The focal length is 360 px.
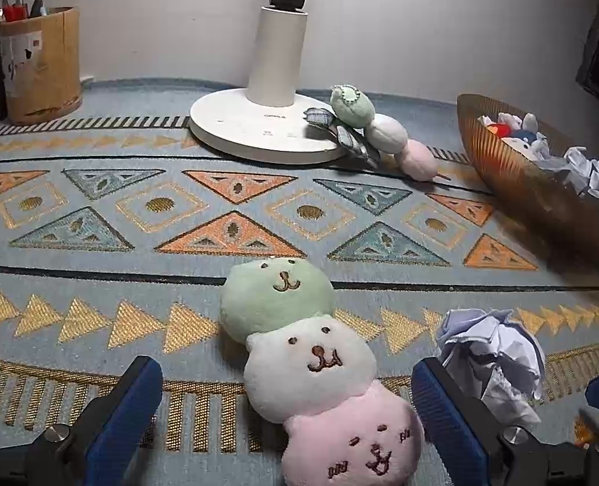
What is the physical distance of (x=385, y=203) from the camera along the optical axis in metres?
0.267

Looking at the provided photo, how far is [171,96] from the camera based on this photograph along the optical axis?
0.366 meters

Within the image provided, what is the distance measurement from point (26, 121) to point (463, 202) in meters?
0.448

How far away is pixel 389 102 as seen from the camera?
0.422m

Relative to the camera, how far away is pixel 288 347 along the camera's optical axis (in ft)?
0.399

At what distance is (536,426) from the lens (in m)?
0.139

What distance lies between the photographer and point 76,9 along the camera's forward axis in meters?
0.257

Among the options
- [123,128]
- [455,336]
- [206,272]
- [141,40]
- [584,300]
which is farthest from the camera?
[141,40]

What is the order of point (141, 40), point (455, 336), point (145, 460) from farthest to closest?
point (141, 40), point (455, 336), point (145, 460)

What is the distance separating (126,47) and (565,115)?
25.53 inches

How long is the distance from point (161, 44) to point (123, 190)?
0.231 meters

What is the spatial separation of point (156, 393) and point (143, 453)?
2.9 cm

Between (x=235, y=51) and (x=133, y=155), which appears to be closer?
(x=133, y=155)

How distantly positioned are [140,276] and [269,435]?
103 millimetres

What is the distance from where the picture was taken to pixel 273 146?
0.881 feet

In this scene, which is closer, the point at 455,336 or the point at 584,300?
the point at 455,336

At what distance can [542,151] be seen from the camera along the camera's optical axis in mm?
280

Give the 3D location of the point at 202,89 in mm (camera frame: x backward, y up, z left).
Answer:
(-381, 182, 112)

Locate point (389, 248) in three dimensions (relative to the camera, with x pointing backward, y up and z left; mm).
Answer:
(-226, -3, -59)

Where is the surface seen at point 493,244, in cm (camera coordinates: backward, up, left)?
(-25.8, 0.0, -15.7)

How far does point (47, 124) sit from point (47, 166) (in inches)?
4.02

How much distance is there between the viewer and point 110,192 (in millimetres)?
219

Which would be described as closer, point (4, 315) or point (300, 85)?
point (4, 315)
